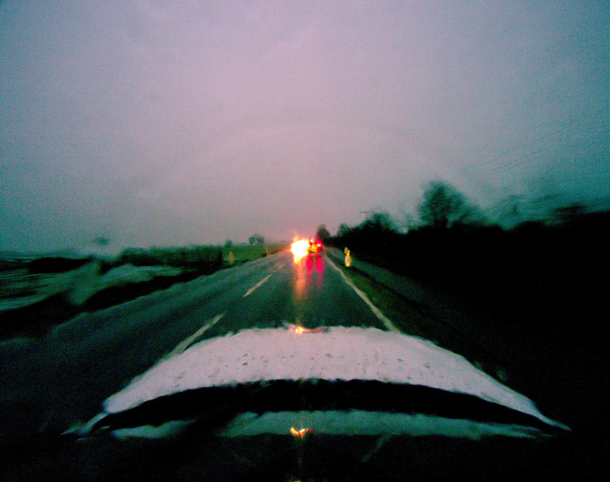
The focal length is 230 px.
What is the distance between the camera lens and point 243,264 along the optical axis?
1806 centimetres

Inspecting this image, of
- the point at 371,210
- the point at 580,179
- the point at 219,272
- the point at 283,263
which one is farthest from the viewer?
the point at 371,210

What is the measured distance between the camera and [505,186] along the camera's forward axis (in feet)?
25.5

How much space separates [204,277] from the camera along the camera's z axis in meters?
11.4

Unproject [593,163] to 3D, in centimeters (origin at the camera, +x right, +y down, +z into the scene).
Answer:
(619, -164, 498)

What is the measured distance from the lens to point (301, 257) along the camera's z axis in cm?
2440

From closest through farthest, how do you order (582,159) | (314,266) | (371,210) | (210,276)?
(582,159), (210,276), (314,266), (371,210)

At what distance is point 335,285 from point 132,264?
128 feet

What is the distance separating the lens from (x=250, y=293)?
7000 mm

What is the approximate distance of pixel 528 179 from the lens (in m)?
5.69

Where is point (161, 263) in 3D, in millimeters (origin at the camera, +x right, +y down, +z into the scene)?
(-20248, 3274, 31172)

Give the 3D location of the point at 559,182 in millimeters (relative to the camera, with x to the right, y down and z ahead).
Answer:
(6143, -1390, 5590)

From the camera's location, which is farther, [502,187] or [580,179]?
[502,187]

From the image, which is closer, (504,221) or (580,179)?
(580,179)

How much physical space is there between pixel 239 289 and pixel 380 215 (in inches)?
1222

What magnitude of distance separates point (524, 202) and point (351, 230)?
28.5 meters

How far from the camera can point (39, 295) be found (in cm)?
1200

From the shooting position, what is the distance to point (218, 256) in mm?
23238

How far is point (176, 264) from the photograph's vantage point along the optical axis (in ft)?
96.4

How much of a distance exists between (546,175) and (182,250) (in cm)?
1941

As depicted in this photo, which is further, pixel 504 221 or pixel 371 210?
pixel 371 210

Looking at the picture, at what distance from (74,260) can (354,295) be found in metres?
41.1

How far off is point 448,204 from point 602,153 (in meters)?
12.5
